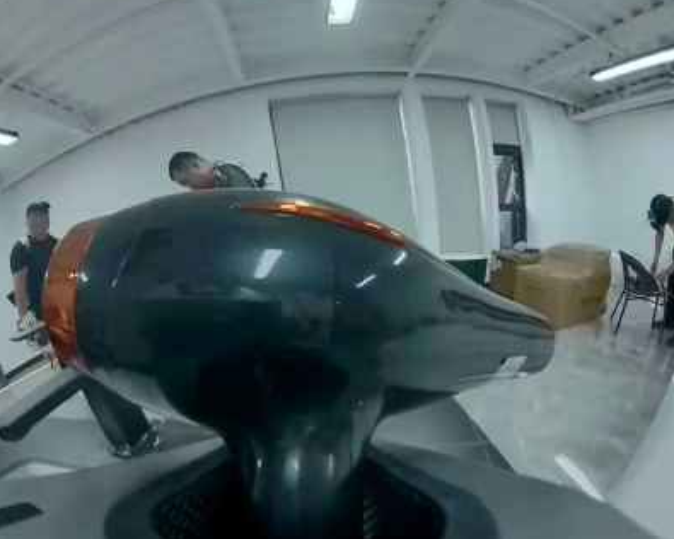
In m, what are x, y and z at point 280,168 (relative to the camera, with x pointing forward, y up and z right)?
(2.887, 1.189, -0.624)

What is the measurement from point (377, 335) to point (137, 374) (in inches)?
2.58

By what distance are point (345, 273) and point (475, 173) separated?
12.984ft

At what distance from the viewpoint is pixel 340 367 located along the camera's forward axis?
0.062 m

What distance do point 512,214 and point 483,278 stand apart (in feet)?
5.725

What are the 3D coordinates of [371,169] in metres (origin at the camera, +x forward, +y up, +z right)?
(3.093, 1.206, 0.423)

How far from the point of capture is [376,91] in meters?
2.884

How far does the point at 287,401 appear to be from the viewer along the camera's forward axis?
5.9cm

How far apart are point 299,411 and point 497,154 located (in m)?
4.538

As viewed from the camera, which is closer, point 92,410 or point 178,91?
point 92,410

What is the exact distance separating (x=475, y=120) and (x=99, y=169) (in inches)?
188.35

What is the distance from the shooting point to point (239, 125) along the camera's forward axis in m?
2.642

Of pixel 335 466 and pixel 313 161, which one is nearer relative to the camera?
pixel 335 466

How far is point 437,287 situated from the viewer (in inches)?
2.69

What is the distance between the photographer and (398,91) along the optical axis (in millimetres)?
2947

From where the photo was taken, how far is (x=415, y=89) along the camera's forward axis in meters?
2.896

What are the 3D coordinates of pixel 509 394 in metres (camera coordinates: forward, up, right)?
(1.300, -0.700, 1.050)

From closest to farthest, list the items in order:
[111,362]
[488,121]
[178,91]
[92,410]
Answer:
[111,362], [92,410], [178,91], [488,121]

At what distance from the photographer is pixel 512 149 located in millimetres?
3428

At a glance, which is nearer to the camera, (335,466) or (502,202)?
(335,466)

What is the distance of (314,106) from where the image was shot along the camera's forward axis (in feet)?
9.434

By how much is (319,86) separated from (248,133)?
0.998 metres

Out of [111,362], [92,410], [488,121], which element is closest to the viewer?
[111,362]
